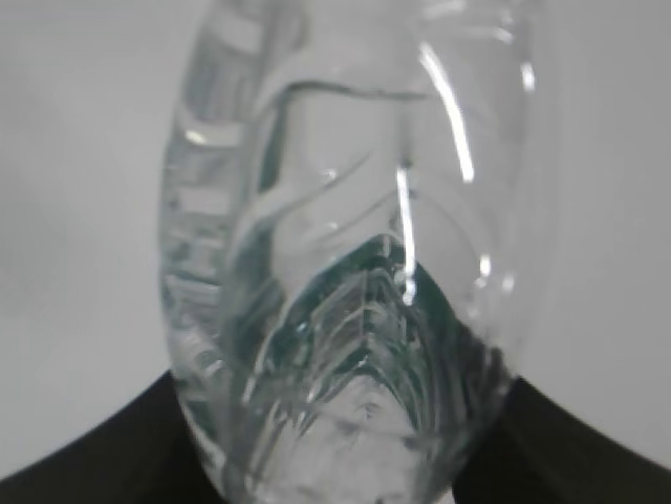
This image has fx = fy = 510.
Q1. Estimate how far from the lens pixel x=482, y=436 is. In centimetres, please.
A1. 8.8 centimetres

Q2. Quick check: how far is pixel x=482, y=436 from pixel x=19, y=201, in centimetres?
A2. 29.8 centimetres

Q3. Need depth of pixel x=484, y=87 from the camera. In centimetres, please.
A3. 34.9 centimetres

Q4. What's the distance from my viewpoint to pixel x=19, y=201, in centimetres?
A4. 29.6 centimetres

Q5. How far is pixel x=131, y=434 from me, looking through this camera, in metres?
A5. 0.074 metres

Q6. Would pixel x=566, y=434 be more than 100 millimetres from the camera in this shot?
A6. No

